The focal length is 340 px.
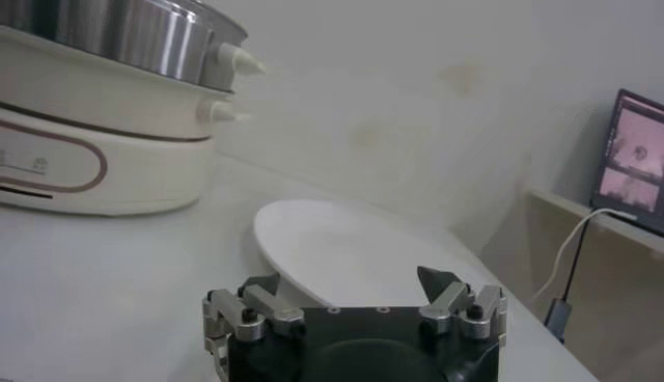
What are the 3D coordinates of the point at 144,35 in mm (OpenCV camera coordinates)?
(-162, -138, 288)

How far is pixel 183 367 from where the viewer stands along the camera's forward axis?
20.8 centimetres

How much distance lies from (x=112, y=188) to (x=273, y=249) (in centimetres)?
16.4

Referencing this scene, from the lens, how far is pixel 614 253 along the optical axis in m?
0.823

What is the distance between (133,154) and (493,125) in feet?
2.309

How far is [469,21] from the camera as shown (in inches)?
27.36

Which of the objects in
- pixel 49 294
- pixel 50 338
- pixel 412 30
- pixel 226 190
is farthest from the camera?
pixel 412 30

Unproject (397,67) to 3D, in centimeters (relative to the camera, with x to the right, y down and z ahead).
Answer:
(13.2, -27.0, 71.1)

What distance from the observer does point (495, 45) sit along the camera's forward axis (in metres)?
0.710

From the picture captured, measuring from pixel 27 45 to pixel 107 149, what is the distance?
0.303 ft

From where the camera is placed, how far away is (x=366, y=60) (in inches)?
27.74

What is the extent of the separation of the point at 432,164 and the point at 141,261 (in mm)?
626

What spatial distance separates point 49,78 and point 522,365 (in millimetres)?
493

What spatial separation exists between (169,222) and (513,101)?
2.365ft

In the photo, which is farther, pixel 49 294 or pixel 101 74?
pixel 101 74

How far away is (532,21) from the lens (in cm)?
70.2

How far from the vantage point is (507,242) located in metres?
0.830

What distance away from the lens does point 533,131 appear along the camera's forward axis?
76.3 cm

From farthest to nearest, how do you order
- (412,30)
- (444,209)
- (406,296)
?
(444,209)
(412,30)
(406,296)

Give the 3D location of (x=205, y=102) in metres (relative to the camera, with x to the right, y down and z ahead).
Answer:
(-0.135, -0.100, 0.357)

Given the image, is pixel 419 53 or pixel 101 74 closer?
pixel 101 74

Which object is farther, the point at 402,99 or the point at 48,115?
the point at 402,99

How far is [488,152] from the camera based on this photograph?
0.770 meters
